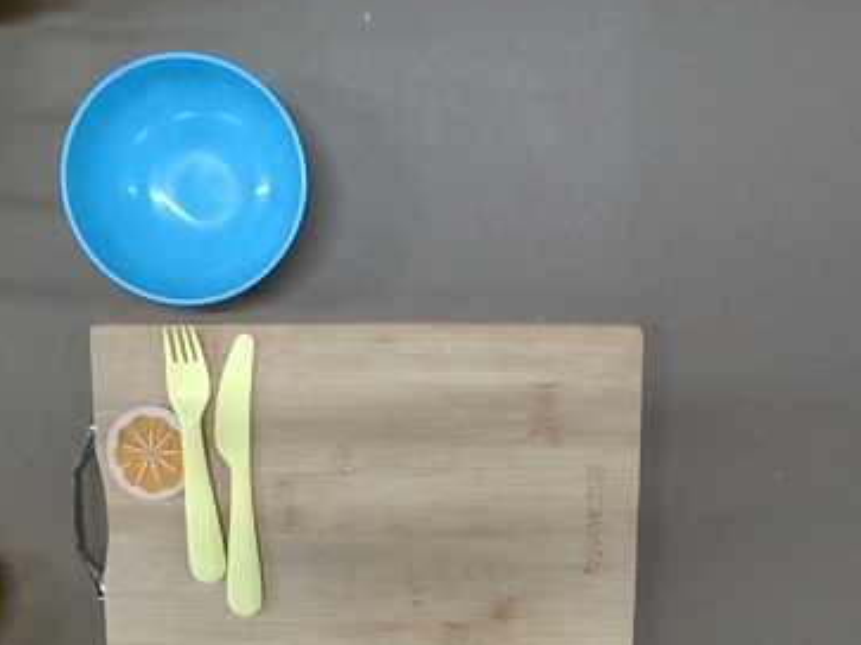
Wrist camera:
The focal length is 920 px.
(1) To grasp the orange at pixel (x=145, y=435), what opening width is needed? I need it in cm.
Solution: 4.5
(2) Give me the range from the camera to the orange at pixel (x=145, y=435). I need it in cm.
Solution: 54.9
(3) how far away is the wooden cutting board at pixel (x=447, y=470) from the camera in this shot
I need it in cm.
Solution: 54.8
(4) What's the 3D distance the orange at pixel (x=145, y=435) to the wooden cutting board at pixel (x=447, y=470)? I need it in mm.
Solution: 181
